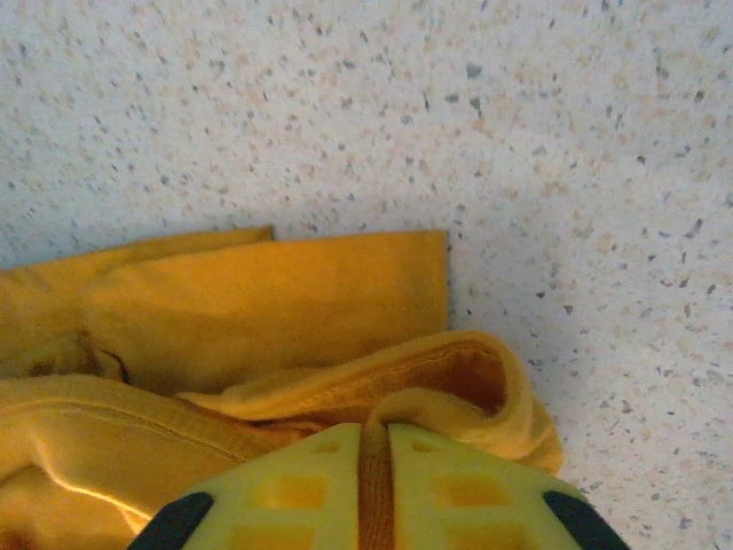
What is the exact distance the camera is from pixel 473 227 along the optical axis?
0.431 ft

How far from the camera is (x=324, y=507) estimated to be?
0.061m

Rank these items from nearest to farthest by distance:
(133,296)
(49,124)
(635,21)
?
(635,21), (133,296), (49,124)

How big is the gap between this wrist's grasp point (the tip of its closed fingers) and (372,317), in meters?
0.050

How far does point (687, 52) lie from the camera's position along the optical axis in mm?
112

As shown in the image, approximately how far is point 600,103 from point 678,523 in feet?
0.387

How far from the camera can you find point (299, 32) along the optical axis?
0.139 m

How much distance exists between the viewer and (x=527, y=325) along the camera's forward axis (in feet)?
0.426

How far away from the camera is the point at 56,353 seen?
158 mm

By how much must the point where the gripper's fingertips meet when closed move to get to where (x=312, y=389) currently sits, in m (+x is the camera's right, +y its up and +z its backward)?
(-0.017, 0.005, -0.029)

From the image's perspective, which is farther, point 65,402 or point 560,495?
point 65,402

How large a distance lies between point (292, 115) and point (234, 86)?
0.023 meters

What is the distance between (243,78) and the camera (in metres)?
0.146

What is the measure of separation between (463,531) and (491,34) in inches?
4.84

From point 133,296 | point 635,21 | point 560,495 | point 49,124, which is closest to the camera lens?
point 560,495

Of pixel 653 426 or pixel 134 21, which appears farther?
pixel 134 21

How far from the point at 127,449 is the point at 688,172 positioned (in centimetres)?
16.8

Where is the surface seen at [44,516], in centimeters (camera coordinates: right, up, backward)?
(-10.2, -7.5, -14.0)

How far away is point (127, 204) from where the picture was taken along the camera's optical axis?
0.164 metres

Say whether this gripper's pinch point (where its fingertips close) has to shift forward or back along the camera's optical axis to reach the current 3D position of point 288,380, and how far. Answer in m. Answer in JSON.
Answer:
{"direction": "forward", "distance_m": 0.036}

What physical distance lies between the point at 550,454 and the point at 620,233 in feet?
0.209

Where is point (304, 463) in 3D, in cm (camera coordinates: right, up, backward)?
(-1.1, -3.0, -7.3)

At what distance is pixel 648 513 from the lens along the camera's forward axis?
12.6 centimetres

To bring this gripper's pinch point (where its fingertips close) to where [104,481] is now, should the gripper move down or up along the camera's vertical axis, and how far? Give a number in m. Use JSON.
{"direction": "down", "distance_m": 0.021}

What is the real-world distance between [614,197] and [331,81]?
0.292ft

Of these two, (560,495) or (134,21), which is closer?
(560,495)

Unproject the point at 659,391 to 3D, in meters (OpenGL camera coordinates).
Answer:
(0.080, -0.031, -0.122)
